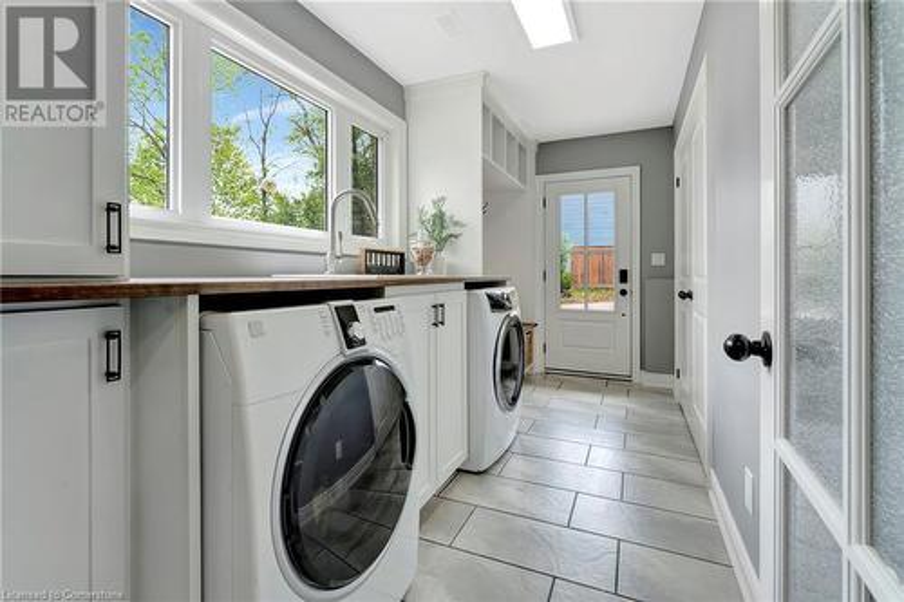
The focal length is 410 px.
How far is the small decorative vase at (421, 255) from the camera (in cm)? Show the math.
Edges: (423, 240), (423, 275)
True size ≈ 24.0 cm
Size in the image = 275 − 240 = 35 px
Distance from the camera = focal length × true size ÷ size in the image = 410 × 24.0 ÷ 35 = 281.1 cm
